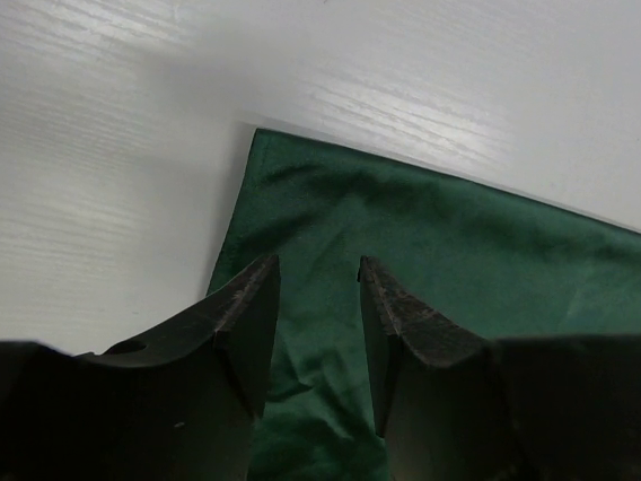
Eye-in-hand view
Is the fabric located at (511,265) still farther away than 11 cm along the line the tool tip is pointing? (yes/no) no
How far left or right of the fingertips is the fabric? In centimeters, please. right 11.8 cm
